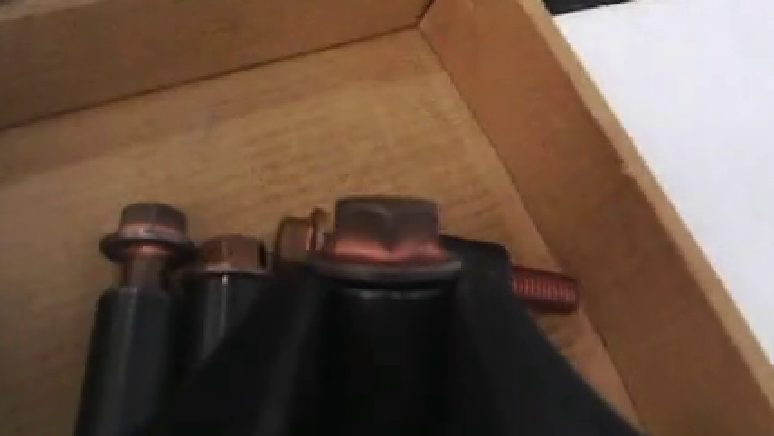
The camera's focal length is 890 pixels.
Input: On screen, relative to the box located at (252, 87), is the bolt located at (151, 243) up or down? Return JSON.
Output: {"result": "down"}
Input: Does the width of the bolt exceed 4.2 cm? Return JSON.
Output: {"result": false}
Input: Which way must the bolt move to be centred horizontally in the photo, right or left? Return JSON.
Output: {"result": "right"}
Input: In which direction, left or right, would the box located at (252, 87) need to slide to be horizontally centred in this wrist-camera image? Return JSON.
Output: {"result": "right"}
